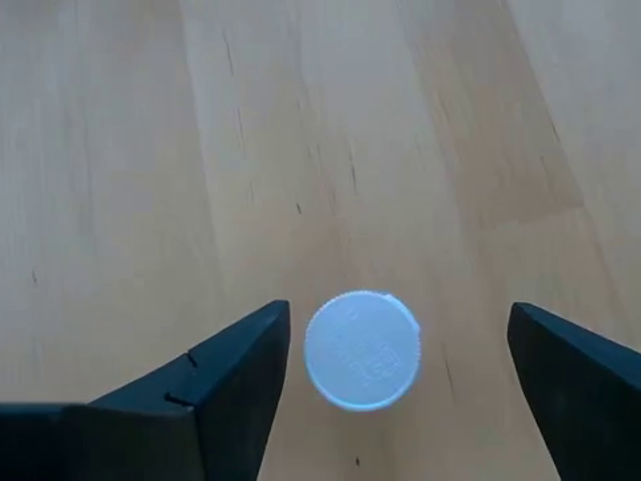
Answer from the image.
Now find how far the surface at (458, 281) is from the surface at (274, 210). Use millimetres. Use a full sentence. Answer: The actual distance between the surface at (274, 210) and the surface at (458, 281) is close to 74 millimeters.
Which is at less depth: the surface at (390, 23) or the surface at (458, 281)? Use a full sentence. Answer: Between the surface at (390, 23) and the surface at (458, 281), the one closer to the camera is the surface at (458, 281).
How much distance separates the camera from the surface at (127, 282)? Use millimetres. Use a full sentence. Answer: The distance between the lens and the surface at (127, 282) is 167 millimeters.
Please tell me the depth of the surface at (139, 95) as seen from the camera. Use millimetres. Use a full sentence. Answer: Seen from the camera, the surface at (139, 95) lies at a depth of 186 millimeters.
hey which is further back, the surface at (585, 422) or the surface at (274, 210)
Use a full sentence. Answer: Between the surface at (585, 422) and the surface at (274, 210), the greater distance from the camera belongs to the surface at (274, 210).
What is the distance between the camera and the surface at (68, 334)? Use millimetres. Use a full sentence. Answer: The picture puts the surface at (68, 334) at a depth of 164 millimeters.
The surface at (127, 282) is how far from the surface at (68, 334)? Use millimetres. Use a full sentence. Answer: Going straight from the surface at (68, 334) to the surface at (127, 282) covers 28 millimeters.
